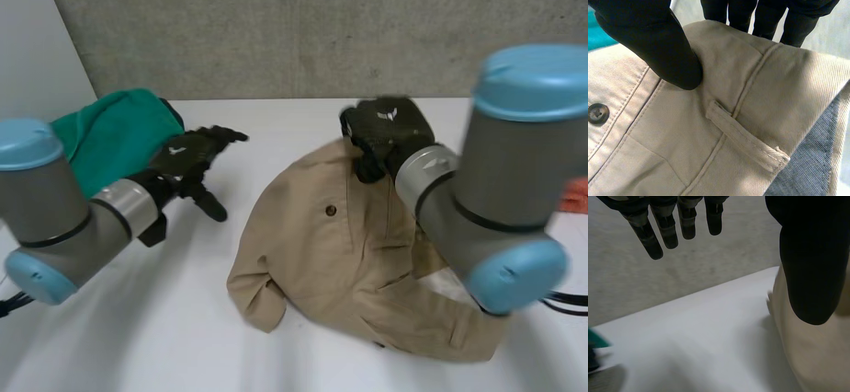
How far into the scene is the point at x=683, y=14, counting from the camera?
=> ~31.7 inches
From where this photo was taken, how far away is the point at x=687, y=6?
=> ~31.1 inches
In this picture, how far from the camera is the point at x=826, y=49?
=> ~20.8 inches
distance from camera to the point at x=695, y=16?
=> ~30.3 inches
I'd like the distance from the camera to the point at x=818, y=40.
=> ~21.2 inches
Judging from the image, how far is the point at x=695, y=16 from the point at x=818, y=40?
=> ~21.2 inches
